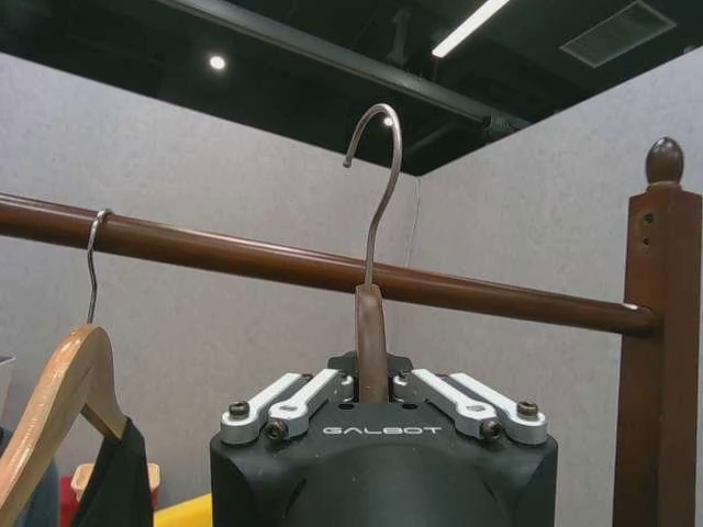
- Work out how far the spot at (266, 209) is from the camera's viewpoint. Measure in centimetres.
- 104.6 centimetres
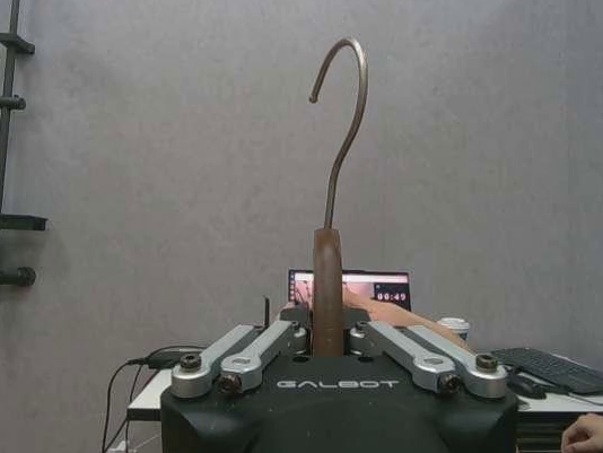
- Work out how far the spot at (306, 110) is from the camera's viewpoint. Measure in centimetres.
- 140.4 centimetres
